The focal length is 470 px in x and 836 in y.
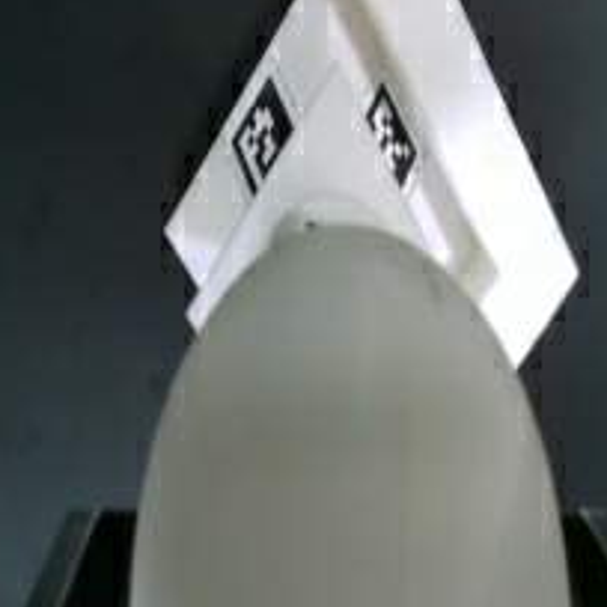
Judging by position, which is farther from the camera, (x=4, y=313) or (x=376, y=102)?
(x=4, y=313)

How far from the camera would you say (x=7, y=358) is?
0.656 feet

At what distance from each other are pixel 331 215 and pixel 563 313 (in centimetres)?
12.6

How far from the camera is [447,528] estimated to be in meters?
0.067

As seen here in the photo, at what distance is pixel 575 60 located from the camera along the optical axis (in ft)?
0.592

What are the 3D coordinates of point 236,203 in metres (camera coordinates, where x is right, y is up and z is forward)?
(-0.025, 0.021, 0.172)

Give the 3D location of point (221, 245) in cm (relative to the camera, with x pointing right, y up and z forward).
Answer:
(-3.1, 1.2, 17.7)

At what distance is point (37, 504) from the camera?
0.212 m

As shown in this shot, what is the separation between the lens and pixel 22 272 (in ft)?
0.636

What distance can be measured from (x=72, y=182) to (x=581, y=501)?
231 mm

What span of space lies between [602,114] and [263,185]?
0.466 ft

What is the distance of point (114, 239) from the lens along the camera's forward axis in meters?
0.192

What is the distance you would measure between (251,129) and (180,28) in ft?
0.119

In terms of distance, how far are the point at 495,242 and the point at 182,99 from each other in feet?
0.393

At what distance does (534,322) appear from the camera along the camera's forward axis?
0.169m

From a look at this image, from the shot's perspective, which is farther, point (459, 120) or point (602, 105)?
point (602, 105)

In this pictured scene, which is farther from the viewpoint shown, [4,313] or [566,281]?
[4,313]

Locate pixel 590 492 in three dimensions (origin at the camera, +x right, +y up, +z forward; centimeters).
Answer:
(12.9, -4.8, 21.1)

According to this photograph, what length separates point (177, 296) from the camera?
196 millimetres

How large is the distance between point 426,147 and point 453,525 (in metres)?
0.123

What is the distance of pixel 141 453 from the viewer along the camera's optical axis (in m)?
0.208
